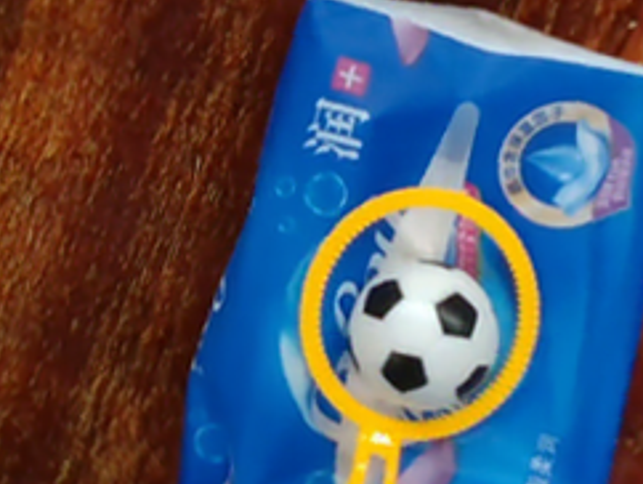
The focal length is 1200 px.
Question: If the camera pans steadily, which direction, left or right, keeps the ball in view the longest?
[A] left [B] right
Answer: [B] right

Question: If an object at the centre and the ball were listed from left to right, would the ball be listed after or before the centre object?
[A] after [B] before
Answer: [A] after

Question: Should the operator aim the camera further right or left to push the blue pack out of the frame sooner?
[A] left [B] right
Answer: [A] left

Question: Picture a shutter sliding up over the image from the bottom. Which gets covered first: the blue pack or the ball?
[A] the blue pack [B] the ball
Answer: [B] the ball

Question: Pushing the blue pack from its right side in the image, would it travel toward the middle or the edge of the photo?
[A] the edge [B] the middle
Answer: [B] the middle

